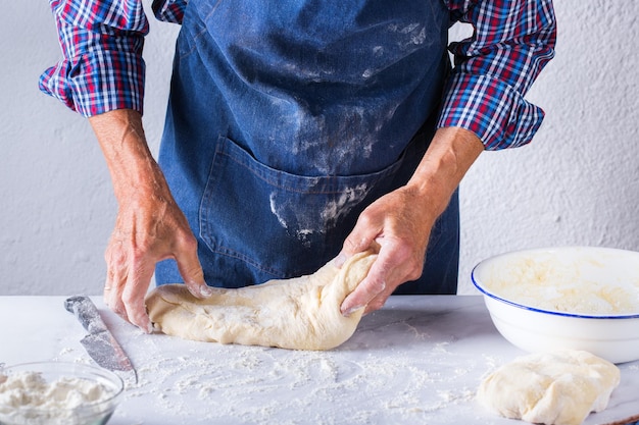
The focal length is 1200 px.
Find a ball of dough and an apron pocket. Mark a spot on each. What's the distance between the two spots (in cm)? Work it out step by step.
Ball of dough: pixel (266, 309), depth ≈ 150.5 cm
Apron pocket: pixel (278, 215), depth ≈ 160.5 cm
Offset in the image plane ≈ 11.8 cm
Depth offset = 160.5 - 150.5 = 10.0 cm
Total distance = √(offset in the image plane² + depth offset²) = √(11.8² + 10.0²) = 15.5 cm
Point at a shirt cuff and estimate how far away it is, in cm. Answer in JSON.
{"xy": [489, 111], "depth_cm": 160.7}
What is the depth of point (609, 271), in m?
1.591
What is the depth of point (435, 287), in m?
1.744
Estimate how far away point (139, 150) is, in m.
1.543
